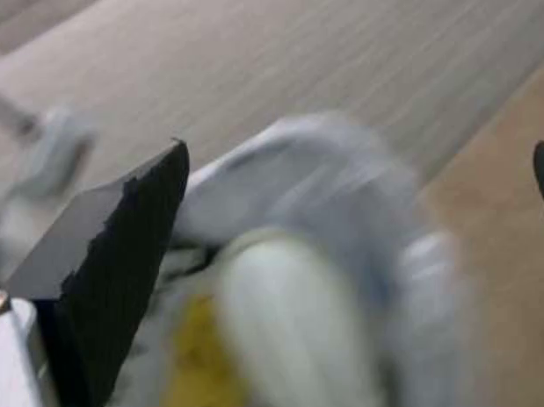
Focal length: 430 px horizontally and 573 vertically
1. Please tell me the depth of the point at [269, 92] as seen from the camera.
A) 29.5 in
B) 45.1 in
B
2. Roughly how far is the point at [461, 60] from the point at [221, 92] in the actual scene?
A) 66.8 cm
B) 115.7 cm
A
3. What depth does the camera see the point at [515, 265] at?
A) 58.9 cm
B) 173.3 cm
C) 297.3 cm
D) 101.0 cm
A
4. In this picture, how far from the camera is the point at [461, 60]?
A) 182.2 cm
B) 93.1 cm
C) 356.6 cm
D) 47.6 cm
B
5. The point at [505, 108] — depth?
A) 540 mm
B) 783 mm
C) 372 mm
B
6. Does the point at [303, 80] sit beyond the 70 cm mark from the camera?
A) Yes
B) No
A
